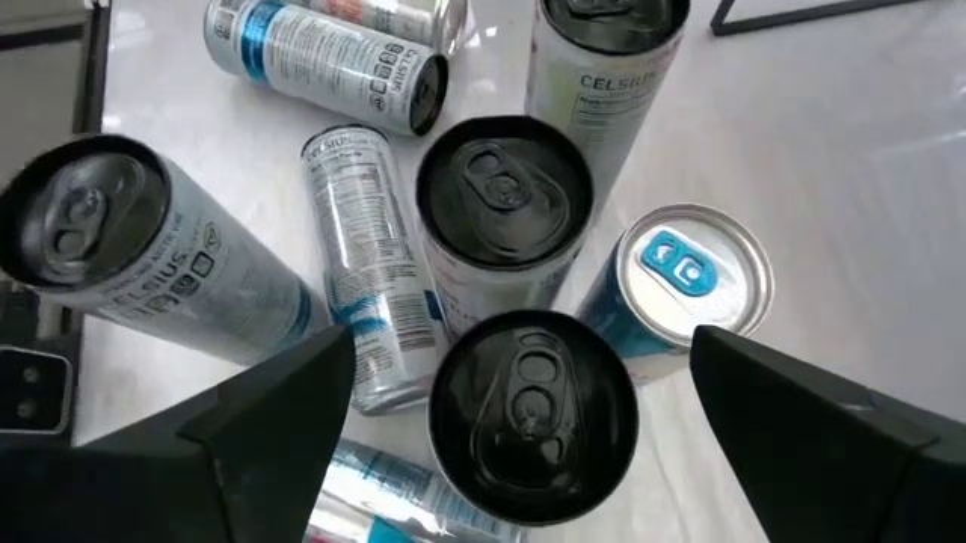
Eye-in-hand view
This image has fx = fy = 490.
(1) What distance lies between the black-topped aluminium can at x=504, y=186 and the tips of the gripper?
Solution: 2.4in, roughly.
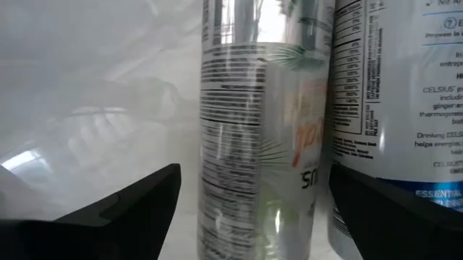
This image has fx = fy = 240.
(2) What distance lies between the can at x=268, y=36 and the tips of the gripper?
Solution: 2.4in, roughly.
